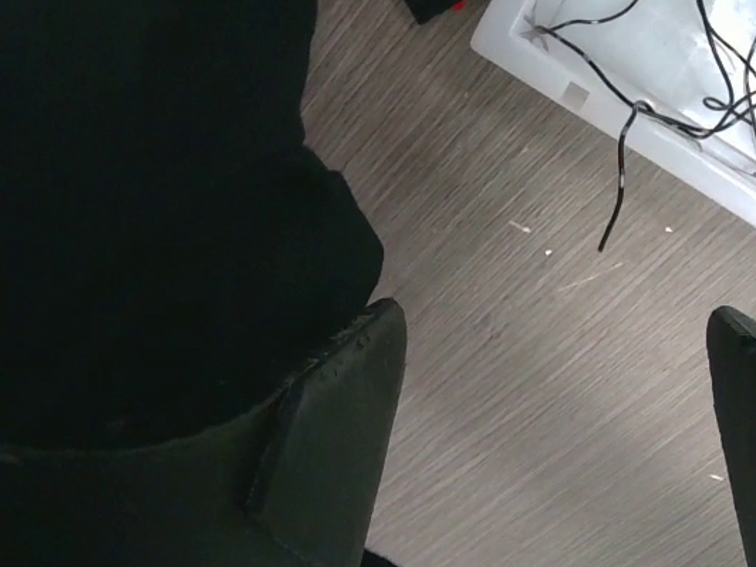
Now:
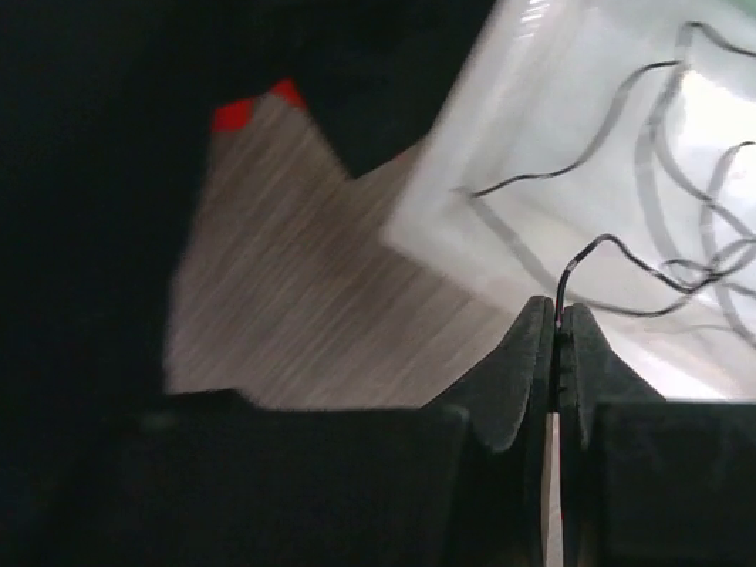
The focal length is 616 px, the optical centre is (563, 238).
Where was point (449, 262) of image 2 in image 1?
[525, 69]
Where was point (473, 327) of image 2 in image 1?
[524, 174]
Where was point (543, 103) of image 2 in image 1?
out of view
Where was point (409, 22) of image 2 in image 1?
out of view
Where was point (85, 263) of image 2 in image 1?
[249, 4]
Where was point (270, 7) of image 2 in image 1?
out of view
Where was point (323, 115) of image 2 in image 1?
out of view
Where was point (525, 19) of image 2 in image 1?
out of view
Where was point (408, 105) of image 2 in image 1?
out of view
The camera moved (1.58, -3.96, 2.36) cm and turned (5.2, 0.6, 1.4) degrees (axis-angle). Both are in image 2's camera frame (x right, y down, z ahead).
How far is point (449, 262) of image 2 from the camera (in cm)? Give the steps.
In image 1: (525, 69)
Lens distortion: small
Without the rotation = (525, 69) rotated by (-5.2, -0.6, -1.4) degrees = (516, 129)
Parallax in y = 129 - 262 = -133 px
Pixels from centre = 129 - 238 = -109 px
Depth = (focal length · move down - pixels from centre · move ahead) / parallax = (616 · (-3.96) - (-109) · 2.36) / (-133) = (-2439.36 - (-257.24)) / (-133) = -2182.12 / (-133) = 16.4 cm
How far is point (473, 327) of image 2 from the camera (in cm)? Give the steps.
In image 1: (524, 174)
Lens distortion: small
Without the rotation = (524, 174) rotated by (-5.2, -0.6, -1.4) degrees = (517, 231)
Parallax in y = 231 - 327 = -96 px
Pixels from centre = 231 - 238 = -7 px
Depth = (focal length · move down - pixels from centre · move ahead) / parallax = (616 · (-3.96) - (-7) · 2.36) / (-96) = (-2439.36 - (-16.52)) / (-96) = -2422.84 / (-96) = 25.2 cm
